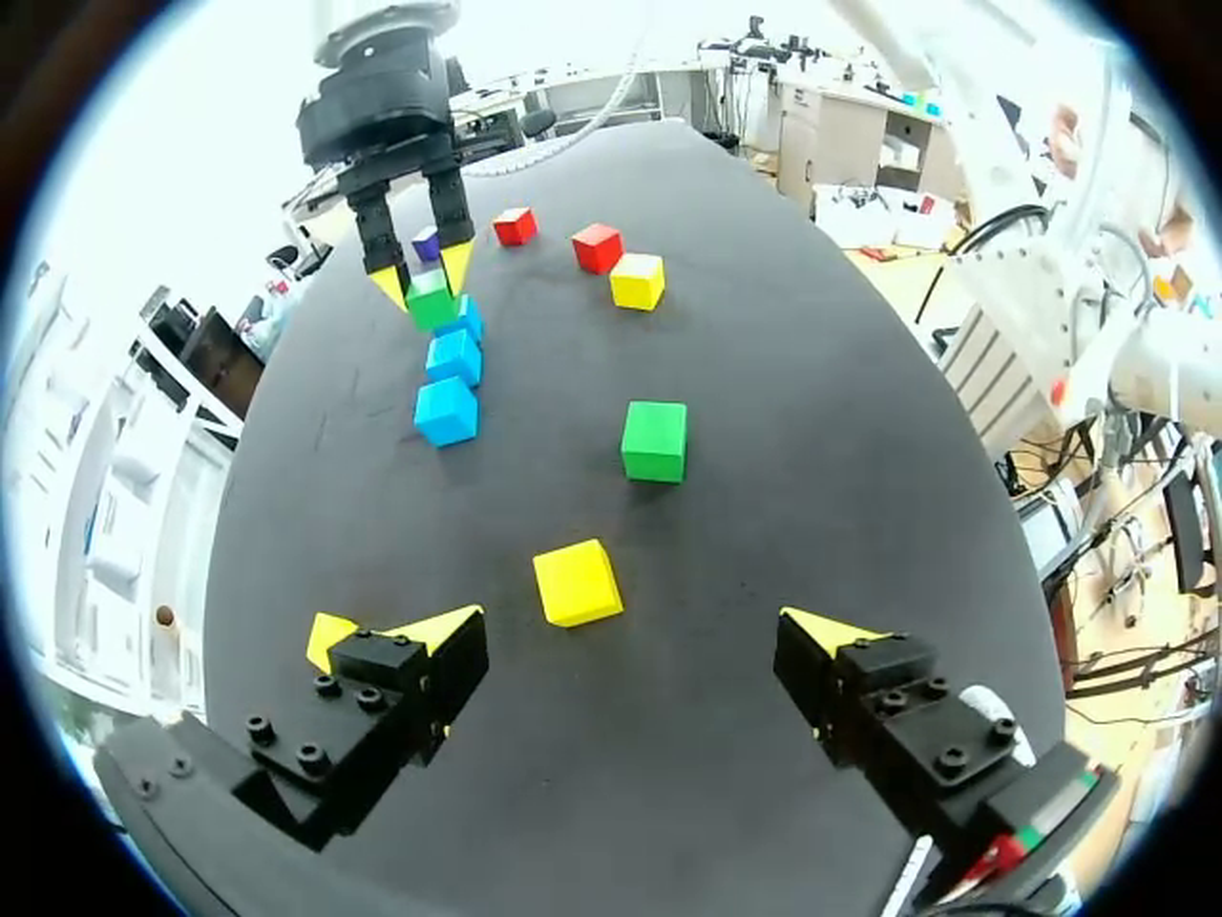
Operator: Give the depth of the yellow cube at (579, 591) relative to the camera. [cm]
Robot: 16.3 cm.
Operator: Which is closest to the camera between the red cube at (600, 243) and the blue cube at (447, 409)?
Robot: The blue cube.
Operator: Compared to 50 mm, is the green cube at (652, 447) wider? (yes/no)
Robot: No.
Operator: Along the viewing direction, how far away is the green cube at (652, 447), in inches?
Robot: 7.5 in.
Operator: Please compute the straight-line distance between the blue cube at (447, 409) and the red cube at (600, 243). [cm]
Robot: 18.0 cm.
